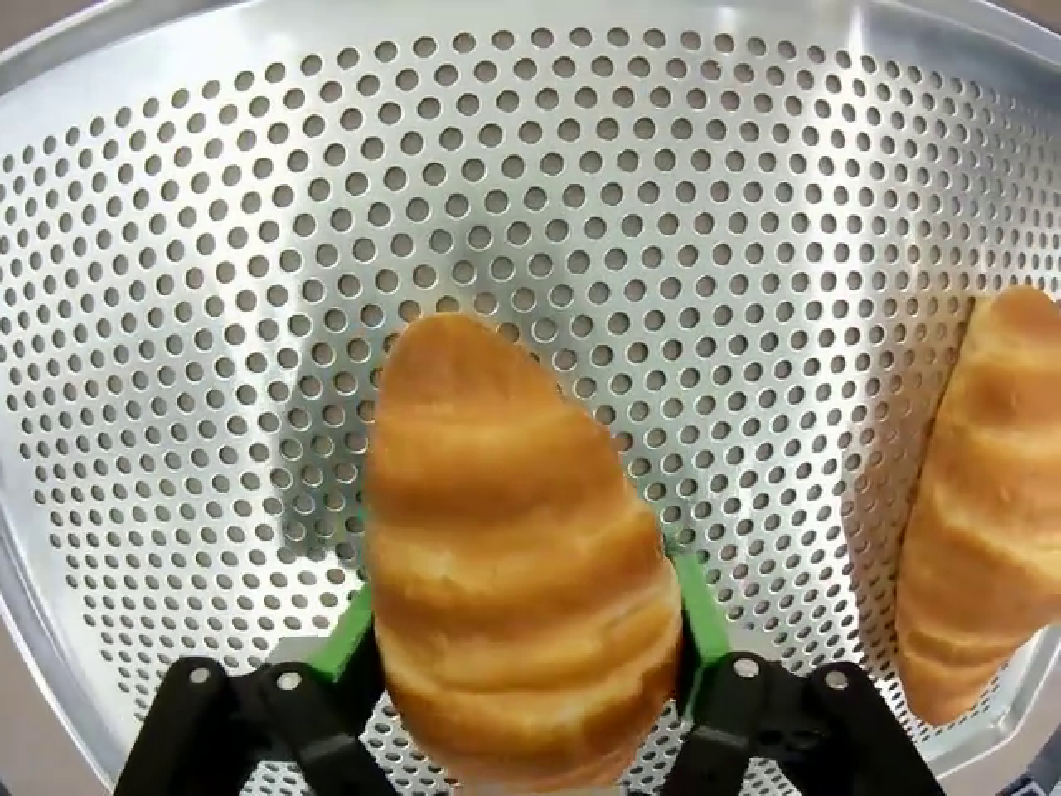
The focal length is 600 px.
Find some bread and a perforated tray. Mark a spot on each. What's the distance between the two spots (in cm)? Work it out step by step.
Bread: pixel (528, 604), depth ≈ 9.2 cm
Perforated tray: pixel (741, 216), depth ≈ 12.5 cm
Offset in the image plane ≈ 8.9 cm
Depth offset = 12.5 - 9.2 = 3.3 cm
Total distance = √(offset in the image plane² + depth offset²) = √(8.9² + 3.3²) = 9.5 cm
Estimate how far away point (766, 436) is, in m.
0.141
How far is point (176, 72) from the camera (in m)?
0.101
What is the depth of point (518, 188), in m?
0.118
